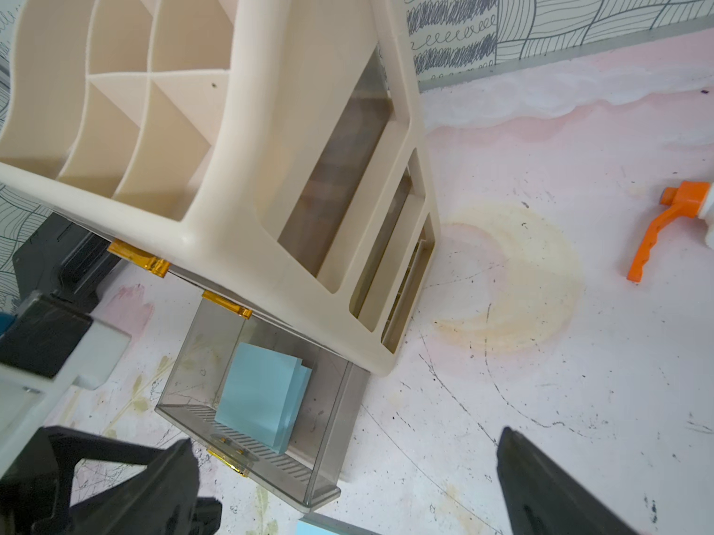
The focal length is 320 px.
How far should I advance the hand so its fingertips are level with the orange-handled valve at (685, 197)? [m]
About 0.196 m along the axis.

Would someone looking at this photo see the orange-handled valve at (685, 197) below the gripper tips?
No.

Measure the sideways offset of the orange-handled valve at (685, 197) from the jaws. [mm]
It's 276 mm to the right.

